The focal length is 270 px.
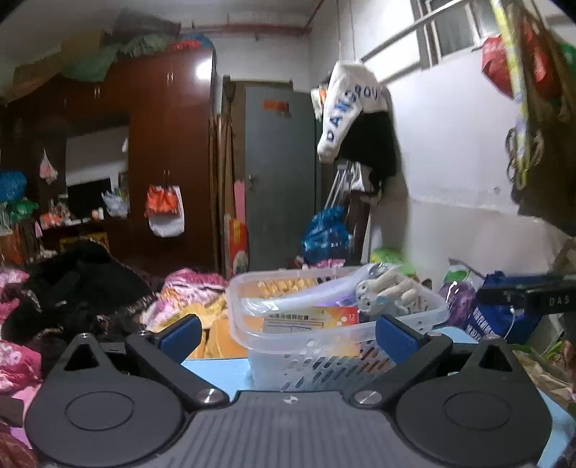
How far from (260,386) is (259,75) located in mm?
3188

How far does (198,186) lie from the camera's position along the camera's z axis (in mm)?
2268

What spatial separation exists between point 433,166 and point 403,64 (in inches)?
25.91

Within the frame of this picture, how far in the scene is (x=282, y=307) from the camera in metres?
0.329

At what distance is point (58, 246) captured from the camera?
1.995 metres

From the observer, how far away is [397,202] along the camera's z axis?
1.417 meters

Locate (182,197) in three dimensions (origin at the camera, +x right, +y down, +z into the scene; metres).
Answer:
(-0.957, -0.534, 2.261)

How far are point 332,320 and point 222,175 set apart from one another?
8.270 feet

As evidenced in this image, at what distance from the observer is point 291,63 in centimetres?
258.6

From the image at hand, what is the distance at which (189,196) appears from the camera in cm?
227.2

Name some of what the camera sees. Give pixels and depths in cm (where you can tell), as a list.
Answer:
- brown wardrobe (166, 144): 209.1 cm
- yellow packet (342, 315): 33.7 cm
- clear plastic basket (306, 346)
- light blue table (220, 371): 37.5 cm

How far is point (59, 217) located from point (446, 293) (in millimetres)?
3275

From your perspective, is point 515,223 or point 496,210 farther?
point 496,210

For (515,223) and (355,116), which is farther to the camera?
(355,116)

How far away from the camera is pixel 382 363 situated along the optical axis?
1.081ft

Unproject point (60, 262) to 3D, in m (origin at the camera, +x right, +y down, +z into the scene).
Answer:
(-1.133, 0.030, 0.977)

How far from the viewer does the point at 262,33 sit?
234.8 centimetres

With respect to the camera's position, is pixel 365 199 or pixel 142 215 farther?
pixel 142 215
